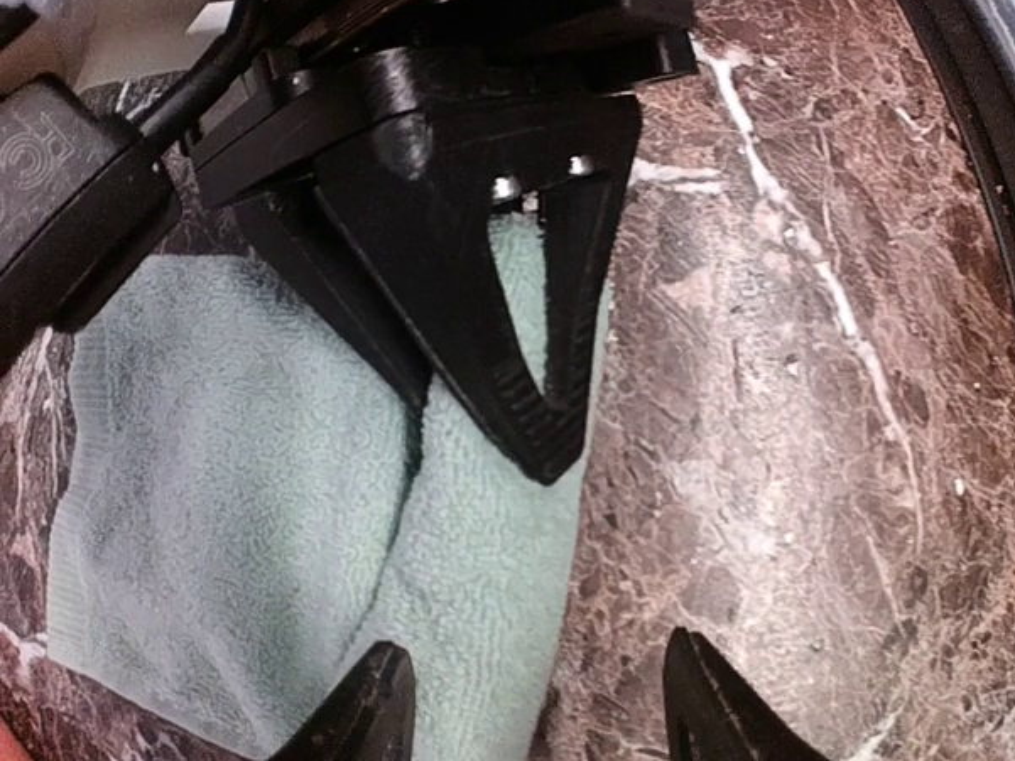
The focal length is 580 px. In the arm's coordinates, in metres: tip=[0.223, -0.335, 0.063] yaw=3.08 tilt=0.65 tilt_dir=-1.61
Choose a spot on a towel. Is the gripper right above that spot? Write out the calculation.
Towel: at (249, 532)
Where the gripper would land: (540, 640)
Error right in the picture ≈ -0.075 m
Error up in the picture ≈ 0.018 m
Picture right, in the arm's axes = (cos(yaw), sin(yaw)) = (cos(3.08), sin(3.08)) = (-0.998, 0.062)
Picture up, in the arm's axes = (-sin(yaw), cos(yaw)) = (-0.062, -0.998)
Move = error right × picture right + error up × picture up = -0.075 × (-0.998, 0.062) + 0.018 × (-0.062, -0.998) = (0.074, -0.023) m
Goal = tip + move = (0.223, -0.335) + (0.074, -0.023) = (0.297, -0.358) m
Distance to move = √(0.074² + (-0.023)²) = 0.077 m
Lined up (within 0.02 m)? 0.077 ≥ 0.02, so no
